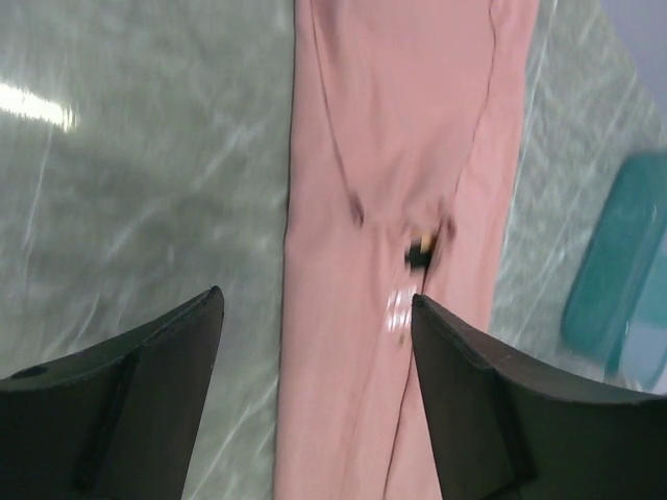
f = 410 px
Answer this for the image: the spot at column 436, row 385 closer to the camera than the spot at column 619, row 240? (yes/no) yes
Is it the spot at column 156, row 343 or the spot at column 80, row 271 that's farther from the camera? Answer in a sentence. I think the spot at column 80, row 271.
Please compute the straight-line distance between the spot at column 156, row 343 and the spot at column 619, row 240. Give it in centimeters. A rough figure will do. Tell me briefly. Roughly 63 centimetres in a straight line.
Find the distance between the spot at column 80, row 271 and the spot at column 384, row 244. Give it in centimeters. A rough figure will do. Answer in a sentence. They're about 21 centimetres apart.
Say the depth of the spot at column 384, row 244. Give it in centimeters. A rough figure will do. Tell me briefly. Close to 32 centimetres.
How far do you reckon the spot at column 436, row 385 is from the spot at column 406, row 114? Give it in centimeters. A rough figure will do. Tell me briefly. roughly 24 centimetres
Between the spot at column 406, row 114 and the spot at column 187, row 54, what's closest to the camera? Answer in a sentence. Pretty sure it's the spot at column 187, row 54.
